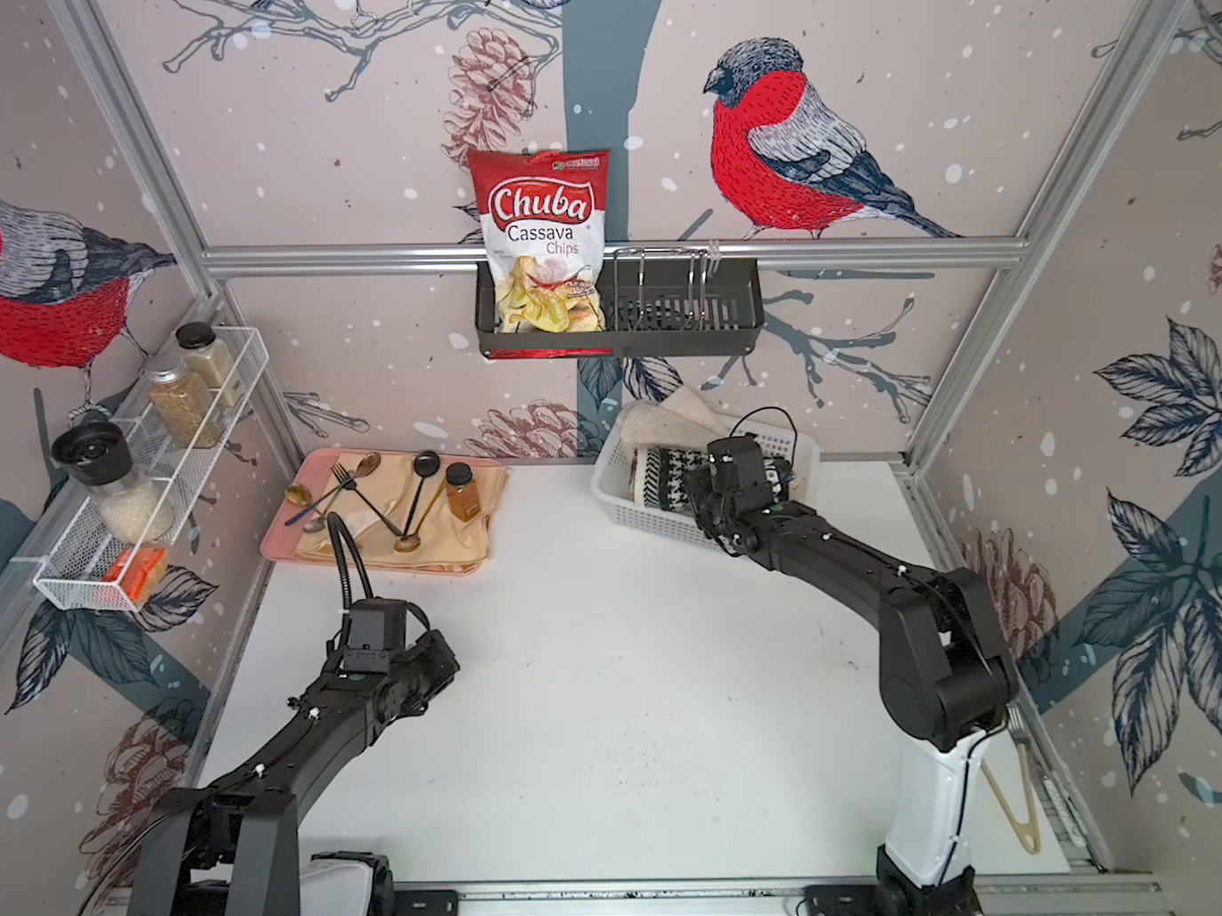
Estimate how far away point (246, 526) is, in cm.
113.0
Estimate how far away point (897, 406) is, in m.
1.224
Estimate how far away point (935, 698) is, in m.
0.529
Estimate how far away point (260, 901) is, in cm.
41.7
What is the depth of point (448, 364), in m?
1.133
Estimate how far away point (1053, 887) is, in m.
0.780
